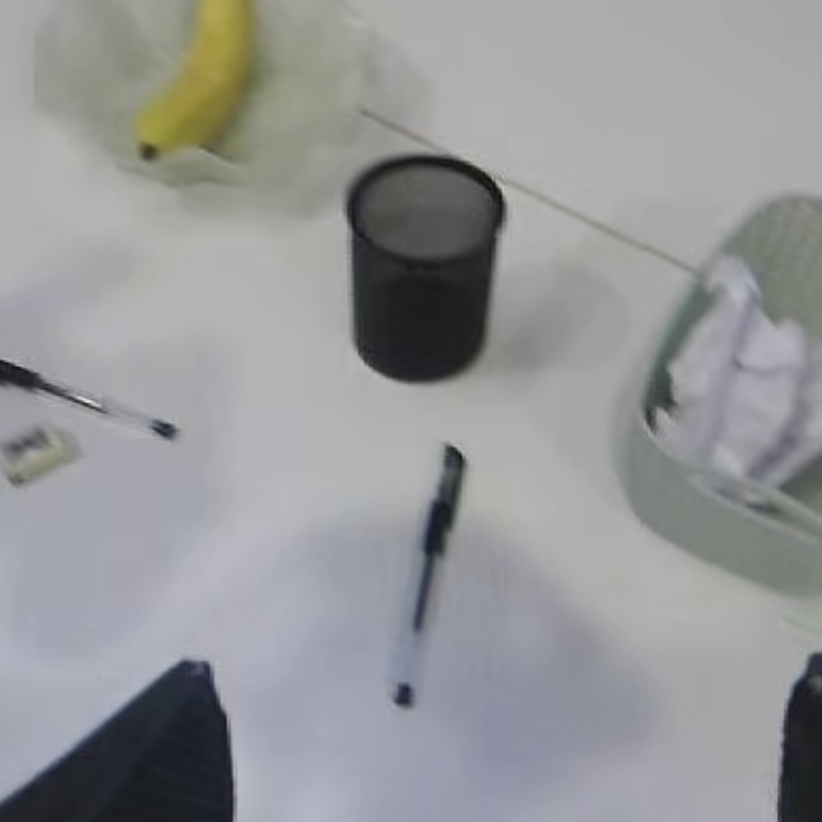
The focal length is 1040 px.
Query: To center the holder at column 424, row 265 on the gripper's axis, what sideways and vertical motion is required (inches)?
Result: 1.2 left, 1.9 down
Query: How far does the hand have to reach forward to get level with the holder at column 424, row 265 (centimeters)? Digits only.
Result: 40.9
